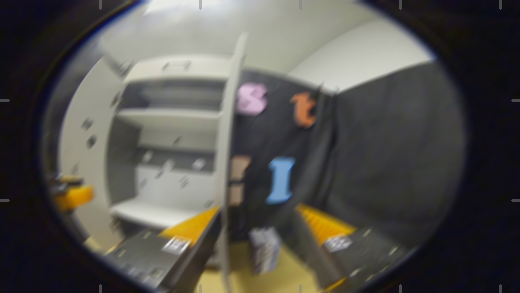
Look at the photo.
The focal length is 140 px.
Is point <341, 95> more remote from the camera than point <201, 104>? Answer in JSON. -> {"estimate": true}
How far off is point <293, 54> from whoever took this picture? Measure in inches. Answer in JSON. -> {"estimate_in": 53.7}
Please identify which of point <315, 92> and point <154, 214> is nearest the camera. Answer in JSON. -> {"estimate": "point <154, 214>"}
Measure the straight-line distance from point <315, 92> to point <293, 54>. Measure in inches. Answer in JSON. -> {"estimate_in": 36.8}
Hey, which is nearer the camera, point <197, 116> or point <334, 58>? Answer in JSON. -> {"estimate": "point <197, 116>"}
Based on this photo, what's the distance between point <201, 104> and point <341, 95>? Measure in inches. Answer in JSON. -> {"estimate_in": 36.9}
